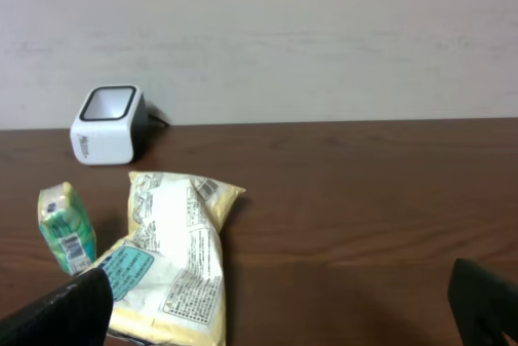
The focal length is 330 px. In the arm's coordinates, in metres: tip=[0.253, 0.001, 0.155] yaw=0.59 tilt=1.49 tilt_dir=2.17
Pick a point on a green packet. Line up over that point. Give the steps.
Green packet: pixel (65, 225)
Spot straight below the gripper: below the image
Gap right in the image ≈ -0.185 m
Gap up in the image ≈ 0.159 m
Image right, in the arm's axes = (cos(yaw), sin(yaw)) = (cos(0.59), sin(0.59)) = (0.831, 0.556)
Image up, in the arm's axes = (-sin(yaw), cos(yaw)) = (-0.556, 0.831)
Move = gap right · image right + gap up · image up = -0.185 · (0.831, 0.556) + 0.159 · (-0.556, 0.831) = (-0.242, 0.029) m
Target = tip + move = (0.253, 0.001) + (-0.242, 0.029) = (0.011, 0.030) m
Distance to move = √((-0.242)² + 0.029²) = 0.244 m
Lined up to begin with (within 0.02 m)? 0.244 ≥ 0.02, so no
